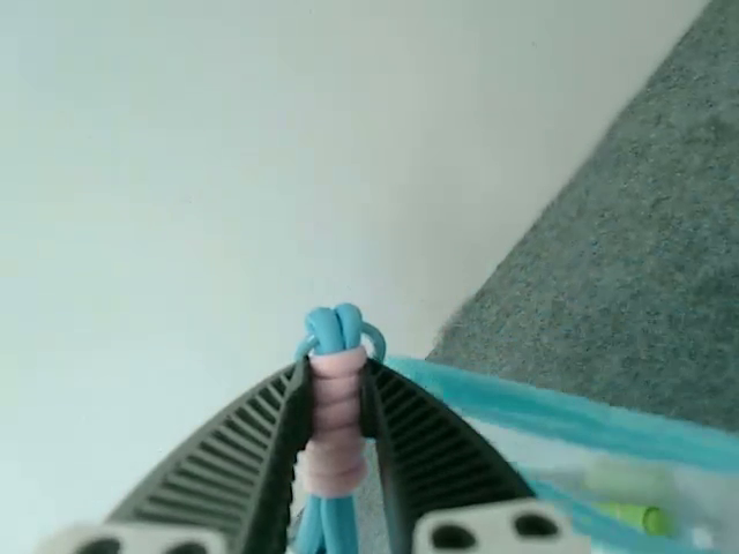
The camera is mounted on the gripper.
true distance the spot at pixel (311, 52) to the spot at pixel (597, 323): 30 cm
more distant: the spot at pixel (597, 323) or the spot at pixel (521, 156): the spot at pixel (521, 156)
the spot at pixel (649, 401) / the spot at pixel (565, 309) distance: 10 cm
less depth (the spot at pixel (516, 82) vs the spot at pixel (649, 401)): the spot at pixel (649, 401)
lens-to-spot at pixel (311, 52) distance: 39 cm
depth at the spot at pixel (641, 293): 40 cm
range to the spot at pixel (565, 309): 44 cm
